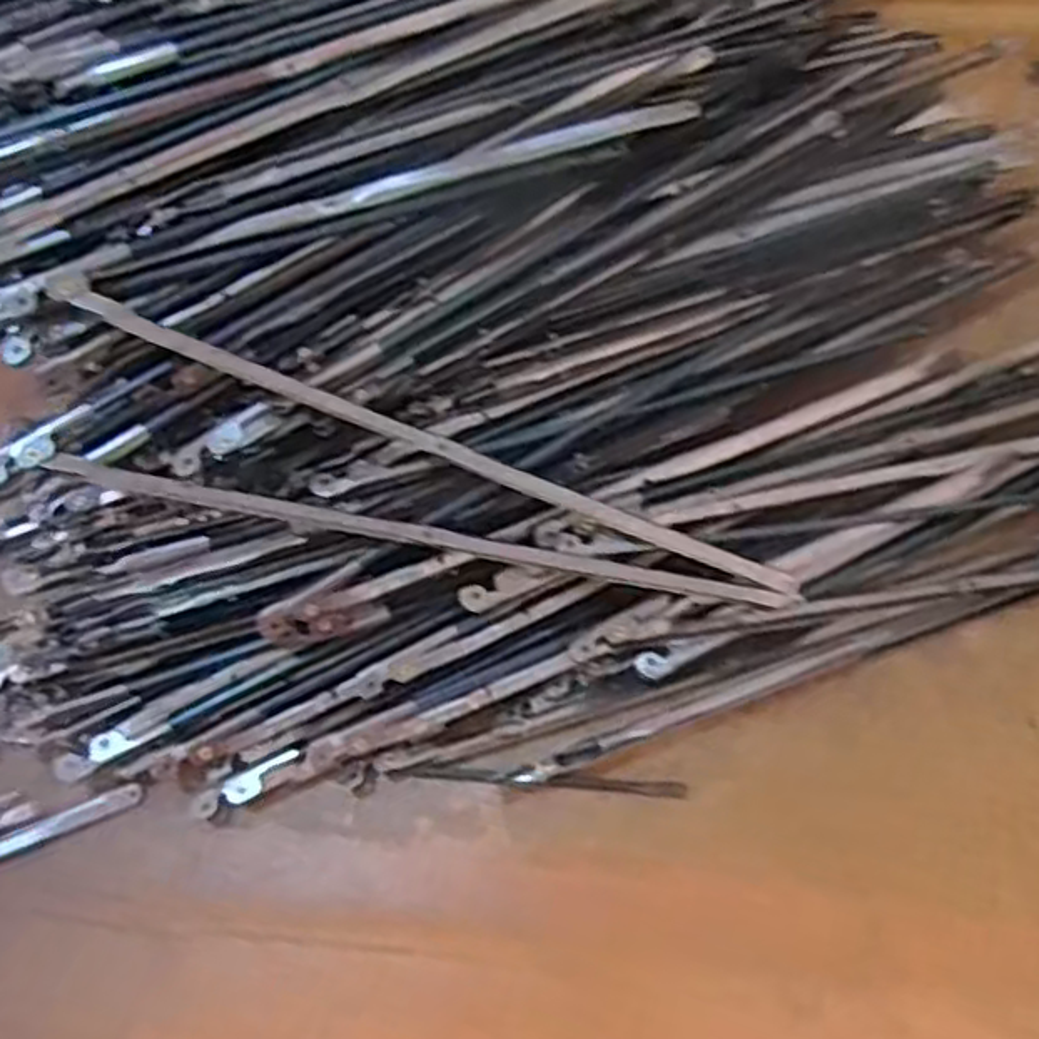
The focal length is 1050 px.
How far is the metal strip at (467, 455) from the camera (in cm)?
24.3
